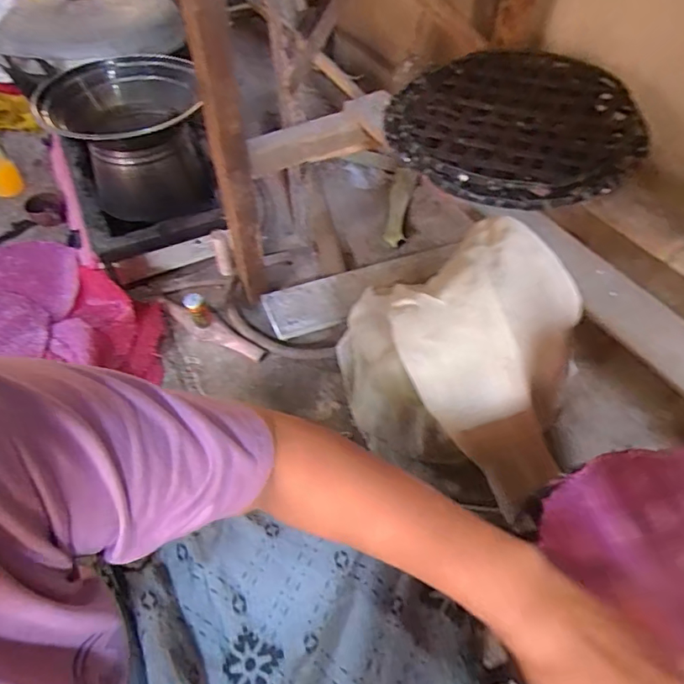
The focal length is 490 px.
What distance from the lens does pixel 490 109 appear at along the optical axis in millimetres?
832

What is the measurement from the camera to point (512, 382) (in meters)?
0.55

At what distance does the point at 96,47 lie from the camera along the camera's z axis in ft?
3.35

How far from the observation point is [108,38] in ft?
3.68

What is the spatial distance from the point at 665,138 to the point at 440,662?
1035 mm

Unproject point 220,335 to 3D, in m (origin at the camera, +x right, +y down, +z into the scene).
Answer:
(-0.250, -0.013, 1.012)

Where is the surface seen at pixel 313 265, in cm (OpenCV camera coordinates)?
(-7.0, -18.5, 118.4)

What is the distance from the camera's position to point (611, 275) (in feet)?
2.17

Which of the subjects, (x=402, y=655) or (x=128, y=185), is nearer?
(x=402, y=655)

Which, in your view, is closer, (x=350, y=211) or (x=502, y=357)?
(x=502, y=357)

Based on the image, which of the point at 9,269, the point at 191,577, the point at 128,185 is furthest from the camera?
the point at 9,269

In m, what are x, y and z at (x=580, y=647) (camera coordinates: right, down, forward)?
(0.132, 0.169, 0.272)

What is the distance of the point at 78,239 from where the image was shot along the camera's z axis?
116.4cm

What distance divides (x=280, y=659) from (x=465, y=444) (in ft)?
1.02

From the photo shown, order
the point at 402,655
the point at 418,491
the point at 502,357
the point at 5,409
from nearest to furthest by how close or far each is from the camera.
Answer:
1. the point at 5,409
2. the point at 418,491
3. the point at 402,655
4. the point at 502,357

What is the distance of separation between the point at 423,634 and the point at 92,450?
0.34 m

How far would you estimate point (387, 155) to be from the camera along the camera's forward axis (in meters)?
1.51

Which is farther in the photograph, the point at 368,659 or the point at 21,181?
the point at 21,181

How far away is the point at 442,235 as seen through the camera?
1288 mm

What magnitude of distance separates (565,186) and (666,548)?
0.49 m

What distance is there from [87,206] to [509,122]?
0.86 m

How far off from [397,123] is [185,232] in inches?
18.97

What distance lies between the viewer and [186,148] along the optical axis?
977 mm
